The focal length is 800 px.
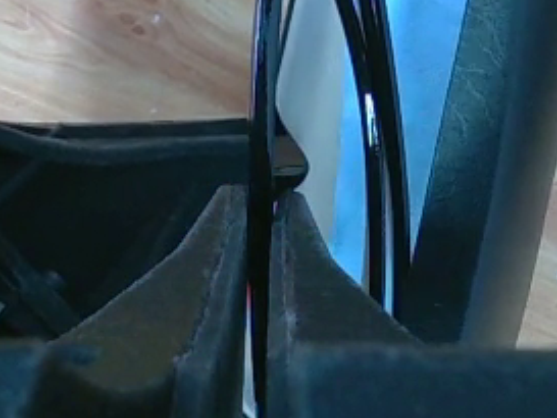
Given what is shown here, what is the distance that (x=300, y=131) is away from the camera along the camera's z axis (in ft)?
0.741

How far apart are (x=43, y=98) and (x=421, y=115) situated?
123mm

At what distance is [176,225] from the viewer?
18.8cm

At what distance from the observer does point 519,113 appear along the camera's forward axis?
13.9cm

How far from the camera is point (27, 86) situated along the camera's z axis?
0.851 feet

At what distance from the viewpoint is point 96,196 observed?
0.557ft

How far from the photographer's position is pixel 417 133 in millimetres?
219

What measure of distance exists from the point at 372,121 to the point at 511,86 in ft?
0.114

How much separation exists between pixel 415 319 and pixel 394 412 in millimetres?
122

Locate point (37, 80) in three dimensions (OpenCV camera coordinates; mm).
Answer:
(-79, -42, 258)

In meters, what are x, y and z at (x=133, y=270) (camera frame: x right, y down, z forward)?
(-0.032, 0.013, 0.181)

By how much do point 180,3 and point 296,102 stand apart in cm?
5.0

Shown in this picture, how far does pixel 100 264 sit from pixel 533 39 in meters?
0.100

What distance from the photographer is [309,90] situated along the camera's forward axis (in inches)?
8.79

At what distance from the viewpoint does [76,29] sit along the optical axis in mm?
249

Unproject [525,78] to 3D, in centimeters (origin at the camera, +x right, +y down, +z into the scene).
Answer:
(4.3, -2.3, 13.7)

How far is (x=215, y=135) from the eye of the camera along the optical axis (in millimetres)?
200
